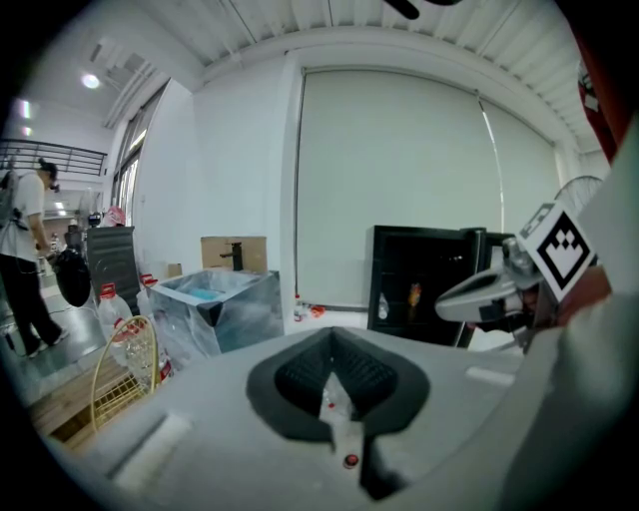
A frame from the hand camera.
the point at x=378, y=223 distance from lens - 98.1 centimetres
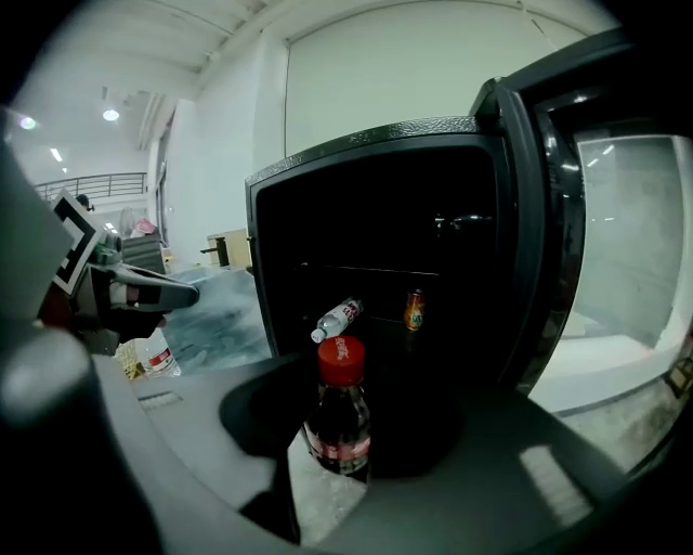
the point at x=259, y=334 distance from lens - 83.4 centimetres
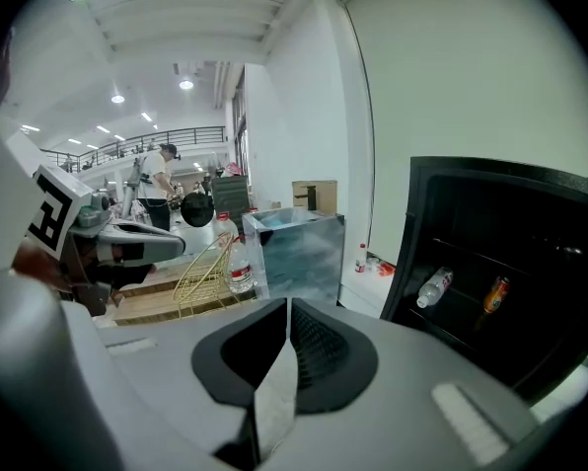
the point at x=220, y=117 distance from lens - 449.9 centimetres
